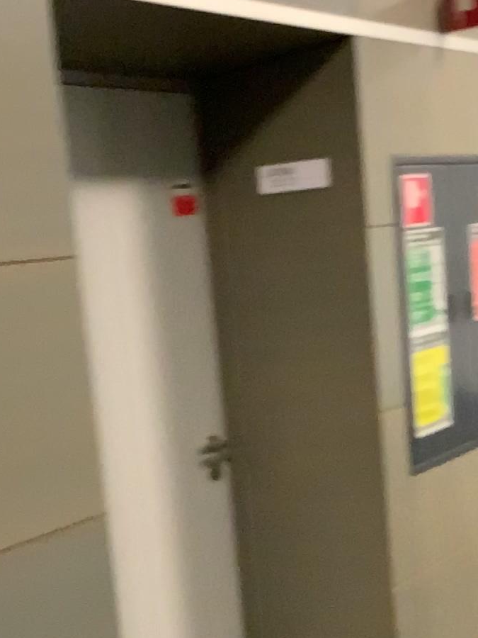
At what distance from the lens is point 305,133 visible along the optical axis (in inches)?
125

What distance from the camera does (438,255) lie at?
3.36m

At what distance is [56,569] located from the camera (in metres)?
2.10

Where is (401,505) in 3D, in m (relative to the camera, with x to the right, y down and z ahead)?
(0.46, 0.53, 3.18)

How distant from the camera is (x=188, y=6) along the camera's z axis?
2.47 meters

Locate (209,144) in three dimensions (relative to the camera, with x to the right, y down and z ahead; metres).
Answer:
(-0.08, -0.49, 3.28)

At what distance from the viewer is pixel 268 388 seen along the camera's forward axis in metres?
3.33

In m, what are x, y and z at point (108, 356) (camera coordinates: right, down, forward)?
(-0.33, 0.10, 2.91)

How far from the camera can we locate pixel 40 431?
81.9 inches

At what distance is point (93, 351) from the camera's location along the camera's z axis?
2.86m

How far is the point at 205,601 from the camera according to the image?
324 centimetres

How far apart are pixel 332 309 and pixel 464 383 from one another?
589 mm

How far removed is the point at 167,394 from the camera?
3141mm
